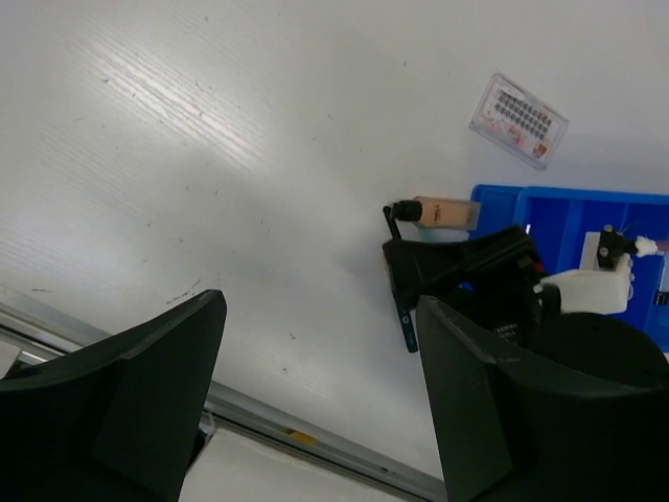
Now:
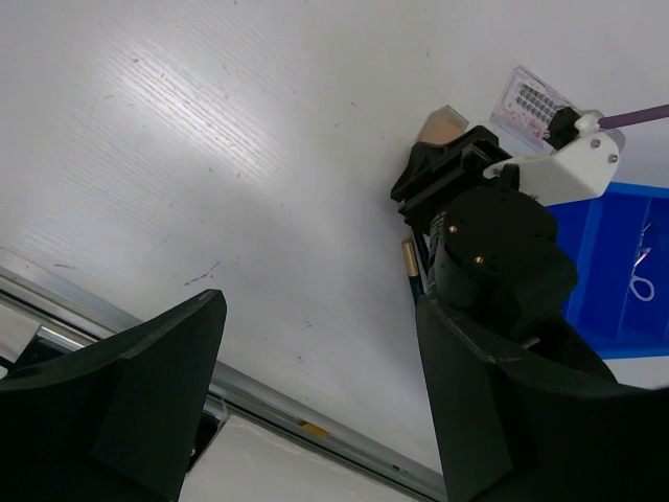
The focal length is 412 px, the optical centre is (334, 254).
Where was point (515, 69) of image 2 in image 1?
[494, 76]
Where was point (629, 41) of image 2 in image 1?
[607, 44]
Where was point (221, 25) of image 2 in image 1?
[192, 41]
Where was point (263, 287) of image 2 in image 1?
[246, 302]
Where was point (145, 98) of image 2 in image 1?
[117, 119]
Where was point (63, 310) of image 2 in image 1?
[44, 332]
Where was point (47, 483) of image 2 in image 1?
on the gripper
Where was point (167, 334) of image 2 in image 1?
on the gripper
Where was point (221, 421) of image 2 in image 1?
[208, 435]
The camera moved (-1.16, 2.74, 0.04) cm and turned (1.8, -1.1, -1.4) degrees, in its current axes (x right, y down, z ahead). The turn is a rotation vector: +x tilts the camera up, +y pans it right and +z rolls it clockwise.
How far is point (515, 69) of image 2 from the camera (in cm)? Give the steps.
In image 1: (494, 76)
Lens distortion: small
Without the rotation = (494, 76) rotated by (-1.8, 1.1, 1.4) degrees = (505, 94)
Disparity in y = 94 − 69 = 25 px
Pixels from centre = 94 − 254 = -160 px
Depth = (focal length × move down − pixels from centre × move ahead) ÷ disparity = (412 × 2.74 − (-160) × 0.04) ÷ 25 = (1128.88 − (-6.4)) ÷ 25 = 1135.28 ÷ 25 = 45.4 cm
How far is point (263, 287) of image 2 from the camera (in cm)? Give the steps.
In image 1: (246, 302)
Lens distortion: small
Without the rotation = (246, 302) rotated by (-1.8, 1.1, 1.4) degrees = (253, 313)
Disparity in y = 313 − 287 = 26 px
Pixels from centre = 313 − 254 = 59 px
Depth = (focal length × move down − pixels from centre × move ahead) ÷ disparity = (412 × 2.74 − 59 × 0.04) ÷ 26 = (1128.88 − 2.36) ÷ 26 = 1126.52 ÷ 26 = 43.3 cm
